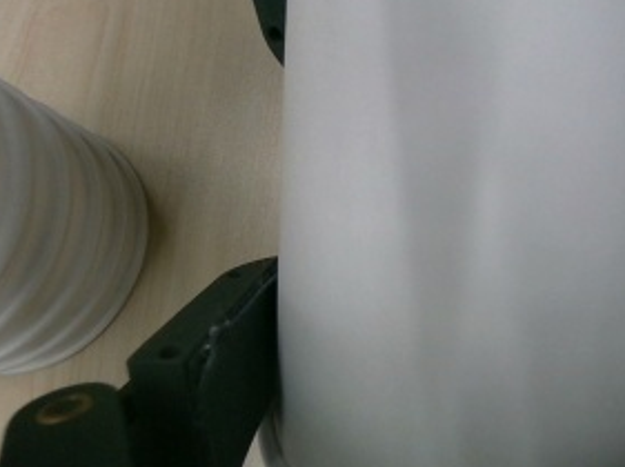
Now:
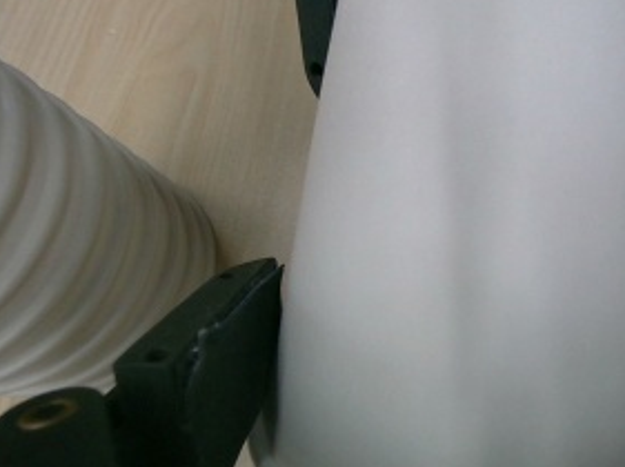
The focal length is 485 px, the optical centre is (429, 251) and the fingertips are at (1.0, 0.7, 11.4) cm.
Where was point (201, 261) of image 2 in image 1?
[136, 220]
